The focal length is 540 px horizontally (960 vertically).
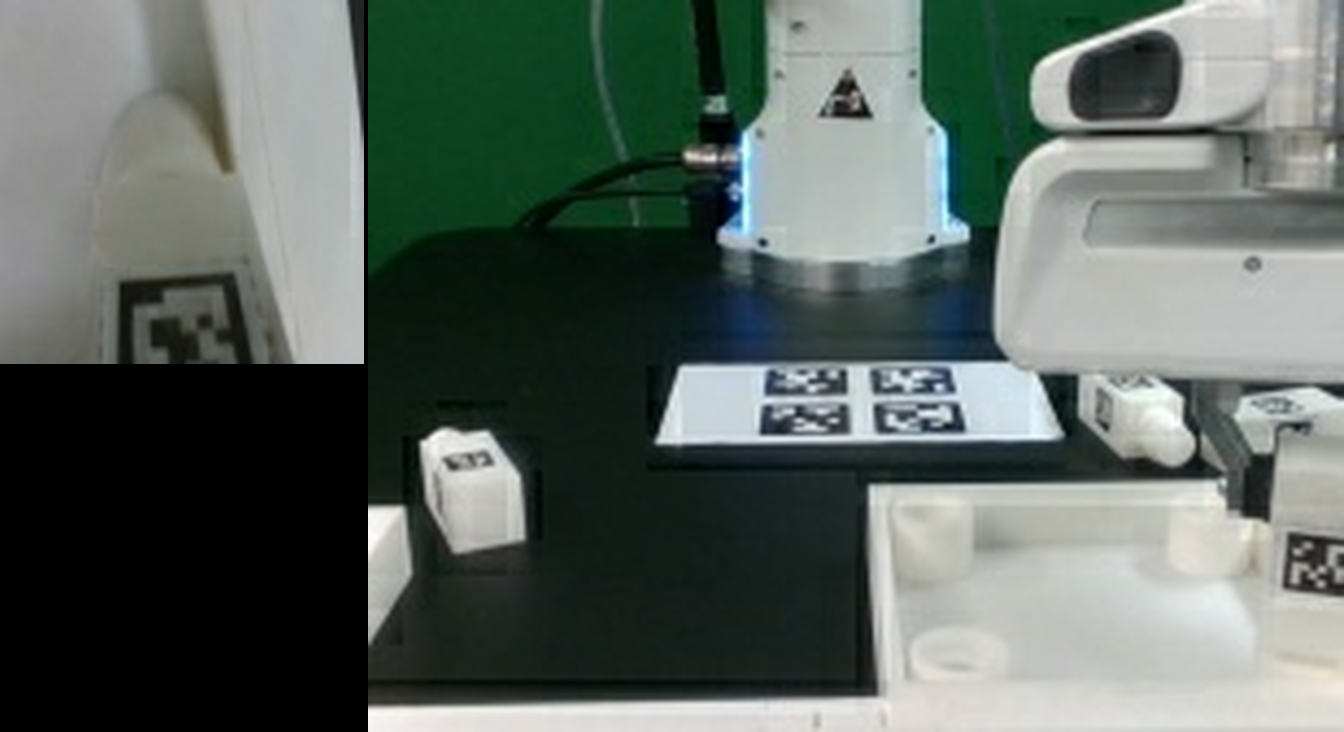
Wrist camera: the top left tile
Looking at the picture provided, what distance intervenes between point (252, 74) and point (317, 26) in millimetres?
15

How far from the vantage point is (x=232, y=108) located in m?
0.121

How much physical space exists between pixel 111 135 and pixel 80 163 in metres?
0.010

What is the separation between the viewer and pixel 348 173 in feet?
0.413

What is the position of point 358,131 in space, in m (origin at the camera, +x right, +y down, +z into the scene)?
(0.040, -0.006, 0.124)

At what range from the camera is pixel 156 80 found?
14.4 cm

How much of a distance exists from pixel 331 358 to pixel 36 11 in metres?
0.089

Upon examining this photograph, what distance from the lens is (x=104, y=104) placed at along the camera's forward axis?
14.4cm

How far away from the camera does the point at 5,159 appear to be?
0.473ft

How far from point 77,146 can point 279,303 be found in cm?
5.8

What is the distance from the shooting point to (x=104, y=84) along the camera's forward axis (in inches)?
5.61

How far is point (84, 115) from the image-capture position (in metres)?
0.144

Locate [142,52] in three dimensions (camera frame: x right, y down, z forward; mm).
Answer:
(-10, -19, 142)

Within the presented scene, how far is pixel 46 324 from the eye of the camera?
0.506 ft

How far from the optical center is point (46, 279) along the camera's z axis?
15.1 cm

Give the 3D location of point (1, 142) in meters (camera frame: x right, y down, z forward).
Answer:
(-0.048, -0.006, 0.143)

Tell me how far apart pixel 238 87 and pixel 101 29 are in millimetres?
40
